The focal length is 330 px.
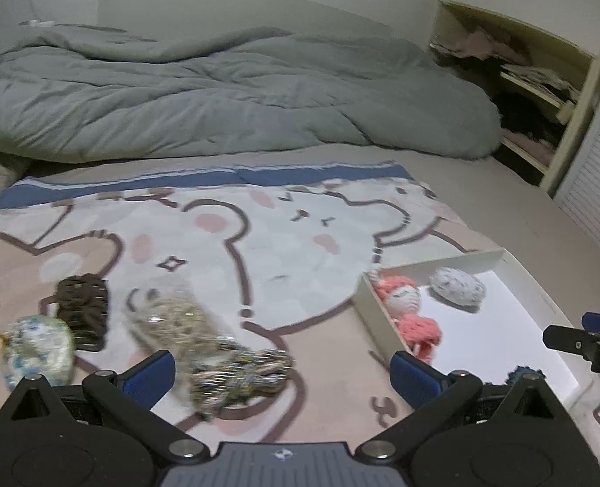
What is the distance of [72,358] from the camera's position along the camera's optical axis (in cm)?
23.5

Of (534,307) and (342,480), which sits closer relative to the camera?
(342,480)

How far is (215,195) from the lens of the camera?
0.496m

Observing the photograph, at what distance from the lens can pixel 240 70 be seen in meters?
0.809

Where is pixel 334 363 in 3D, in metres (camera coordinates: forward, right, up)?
(0.324, 0.037, -0.125)

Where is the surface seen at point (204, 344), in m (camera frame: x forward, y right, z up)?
(0.268, -0.083, -0.088)

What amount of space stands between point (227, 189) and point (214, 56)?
1.964 ft

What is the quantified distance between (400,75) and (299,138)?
61.4cm

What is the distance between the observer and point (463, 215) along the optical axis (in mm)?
685

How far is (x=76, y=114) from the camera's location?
484mm

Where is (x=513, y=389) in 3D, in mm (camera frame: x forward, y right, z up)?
(74, 64, -40)

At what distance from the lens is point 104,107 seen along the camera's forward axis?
53.1 cm

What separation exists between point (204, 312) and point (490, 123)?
1216 mm

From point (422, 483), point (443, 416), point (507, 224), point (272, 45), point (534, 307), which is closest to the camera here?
point (422, 483)

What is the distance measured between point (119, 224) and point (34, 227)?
0.143 meters

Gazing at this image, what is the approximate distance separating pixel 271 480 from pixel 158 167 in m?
0.627

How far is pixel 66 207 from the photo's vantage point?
39.9cm

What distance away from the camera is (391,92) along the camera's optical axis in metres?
0.977

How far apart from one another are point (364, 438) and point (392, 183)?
0.514m

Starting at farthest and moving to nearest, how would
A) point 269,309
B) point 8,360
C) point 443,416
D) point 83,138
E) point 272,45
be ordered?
point 272,45 → point 83,138 → point 269,309 → point 8,360 → point 443,416

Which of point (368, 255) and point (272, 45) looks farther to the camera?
point (272, 45)

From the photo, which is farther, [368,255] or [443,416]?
[368,255]

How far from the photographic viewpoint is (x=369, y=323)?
0.368 metres
